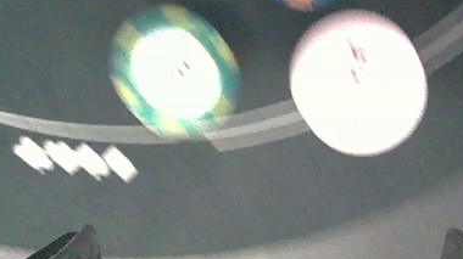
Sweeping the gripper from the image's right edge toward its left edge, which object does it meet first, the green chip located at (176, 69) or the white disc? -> the white disc
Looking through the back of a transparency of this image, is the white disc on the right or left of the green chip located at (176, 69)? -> left
